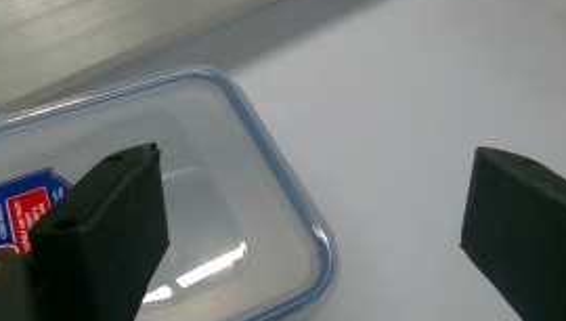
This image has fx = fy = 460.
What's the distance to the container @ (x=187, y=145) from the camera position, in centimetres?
That's 18.1 centimetres.
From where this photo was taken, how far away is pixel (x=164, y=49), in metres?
The camera is 0.312 metres from pixel (x=164, y=49).
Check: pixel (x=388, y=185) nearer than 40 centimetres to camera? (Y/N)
Y
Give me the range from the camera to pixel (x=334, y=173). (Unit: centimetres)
Maybe 25.8 centimetres.
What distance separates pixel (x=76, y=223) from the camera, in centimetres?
Roughly 7.5 centimetres from the viewpoint.
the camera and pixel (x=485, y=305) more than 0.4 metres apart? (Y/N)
N
